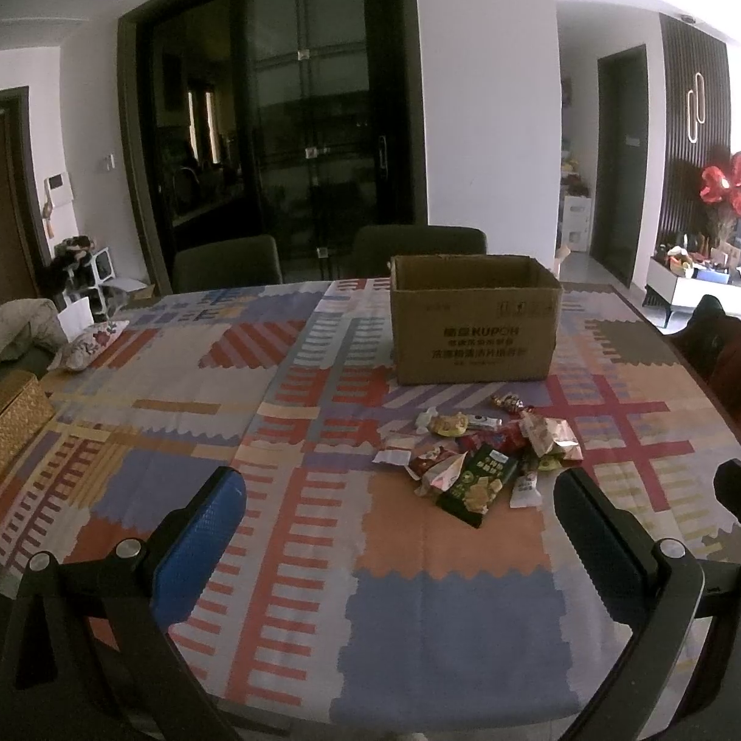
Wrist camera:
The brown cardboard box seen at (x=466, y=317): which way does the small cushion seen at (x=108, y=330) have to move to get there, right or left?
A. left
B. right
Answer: B. right
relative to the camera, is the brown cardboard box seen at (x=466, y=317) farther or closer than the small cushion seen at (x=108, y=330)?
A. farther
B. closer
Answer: B. closer
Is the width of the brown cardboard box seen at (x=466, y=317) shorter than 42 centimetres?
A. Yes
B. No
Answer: A. Yes
